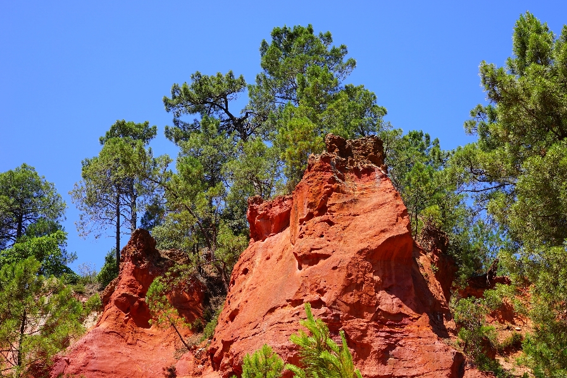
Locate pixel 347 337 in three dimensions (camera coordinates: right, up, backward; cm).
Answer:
(146, -338, -1359)

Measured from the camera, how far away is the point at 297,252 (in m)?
15.5

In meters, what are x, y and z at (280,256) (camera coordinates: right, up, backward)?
(-0.08, -1.94, -17.11)

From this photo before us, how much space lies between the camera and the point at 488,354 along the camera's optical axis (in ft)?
59.2

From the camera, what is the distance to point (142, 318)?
70.7 feet

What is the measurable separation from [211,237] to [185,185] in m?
2.71

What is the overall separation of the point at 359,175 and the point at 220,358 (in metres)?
6.44

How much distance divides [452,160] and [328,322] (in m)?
12.1

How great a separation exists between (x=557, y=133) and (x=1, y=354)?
16926 mm

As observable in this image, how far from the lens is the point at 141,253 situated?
74.7 feet

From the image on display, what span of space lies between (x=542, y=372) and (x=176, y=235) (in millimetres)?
18396

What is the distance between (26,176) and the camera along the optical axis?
135ft

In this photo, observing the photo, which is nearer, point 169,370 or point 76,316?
point 76,316

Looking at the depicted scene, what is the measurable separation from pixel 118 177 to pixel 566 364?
26.8 meters

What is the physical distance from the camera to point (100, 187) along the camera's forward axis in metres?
34.4

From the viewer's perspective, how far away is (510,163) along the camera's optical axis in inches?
723

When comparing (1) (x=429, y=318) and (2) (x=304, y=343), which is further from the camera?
(1) (x=429, y=318)

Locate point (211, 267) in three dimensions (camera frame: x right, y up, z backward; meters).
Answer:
(-2.91, -3.18, -24.32)

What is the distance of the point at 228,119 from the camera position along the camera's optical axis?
40.2 meters

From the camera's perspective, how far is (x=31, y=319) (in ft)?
53.0

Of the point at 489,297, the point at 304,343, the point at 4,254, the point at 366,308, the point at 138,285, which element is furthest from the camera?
the point at 4,254

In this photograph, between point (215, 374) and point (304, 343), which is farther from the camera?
point (215, 374)

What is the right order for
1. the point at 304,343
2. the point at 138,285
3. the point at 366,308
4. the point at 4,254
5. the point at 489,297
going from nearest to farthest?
the point at 304,343, the point at 366,308, the point at 489,297, the point at 138,285, the point at 4,254
